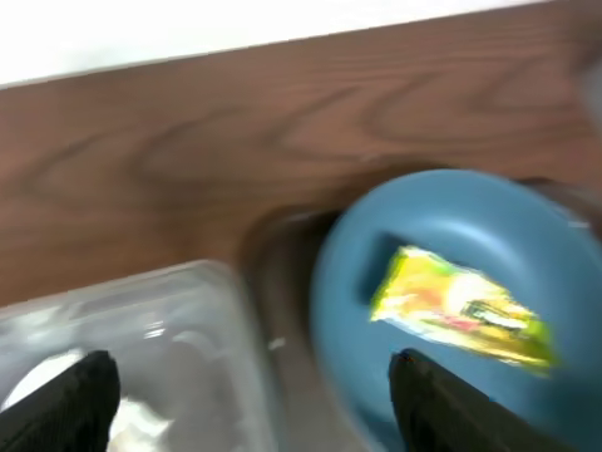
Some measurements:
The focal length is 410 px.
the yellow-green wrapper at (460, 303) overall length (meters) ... 0.12
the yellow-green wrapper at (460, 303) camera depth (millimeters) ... 279
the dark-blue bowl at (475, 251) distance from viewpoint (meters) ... 0.31
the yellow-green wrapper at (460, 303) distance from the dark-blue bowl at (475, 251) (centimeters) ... 5
